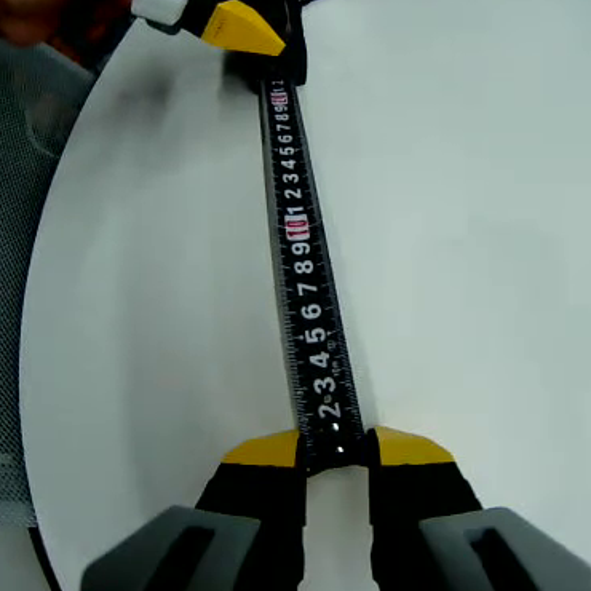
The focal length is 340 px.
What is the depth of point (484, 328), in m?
0.138
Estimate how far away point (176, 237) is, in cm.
16.4
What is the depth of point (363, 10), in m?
0.258
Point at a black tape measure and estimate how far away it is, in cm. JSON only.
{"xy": [320, 371], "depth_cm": 11.7}
